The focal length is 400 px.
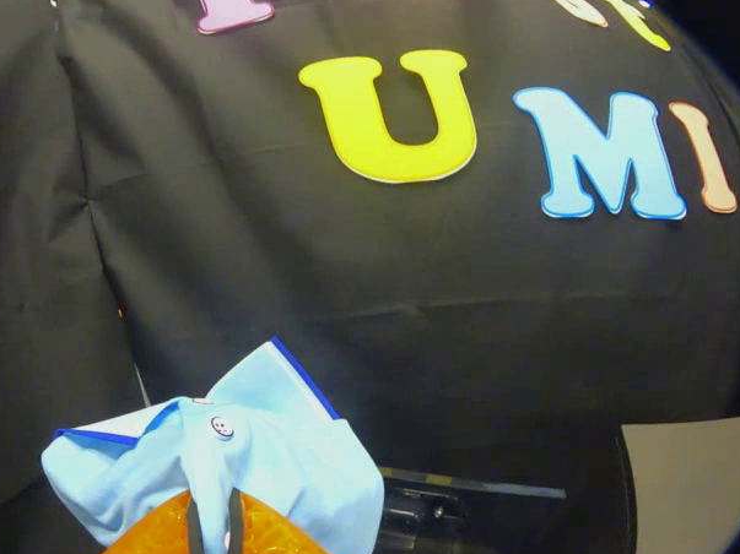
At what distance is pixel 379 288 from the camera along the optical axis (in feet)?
2.631

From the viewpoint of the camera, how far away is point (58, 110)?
0.574 meters

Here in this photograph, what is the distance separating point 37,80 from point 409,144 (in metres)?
0.766

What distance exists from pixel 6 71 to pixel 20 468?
0.932 metres

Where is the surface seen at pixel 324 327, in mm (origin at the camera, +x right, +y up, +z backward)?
(-91, -118, -810)

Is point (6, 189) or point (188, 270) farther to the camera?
point (188, 270)

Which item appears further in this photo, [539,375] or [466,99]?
[539,375]

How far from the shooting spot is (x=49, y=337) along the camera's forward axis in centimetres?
53.5

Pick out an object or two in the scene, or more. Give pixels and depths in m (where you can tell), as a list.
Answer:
- washing machine [454,537]: 0.279 m
- light blue garment [277,438]
- pale grey panel [701,492]

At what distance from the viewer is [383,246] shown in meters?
0.789

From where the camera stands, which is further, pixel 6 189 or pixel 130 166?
pixel 130 166

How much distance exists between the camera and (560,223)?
75.1cm

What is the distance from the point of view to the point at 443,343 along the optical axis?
0.817m

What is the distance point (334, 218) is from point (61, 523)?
0.921 m

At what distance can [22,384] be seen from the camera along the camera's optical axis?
0.473m

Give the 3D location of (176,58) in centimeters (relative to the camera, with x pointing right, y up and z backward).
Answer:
(-33.0, 53.8, -64.4)

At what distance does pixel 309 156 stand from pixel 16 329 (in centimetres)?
65.3

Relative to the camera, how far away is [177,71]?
653mm
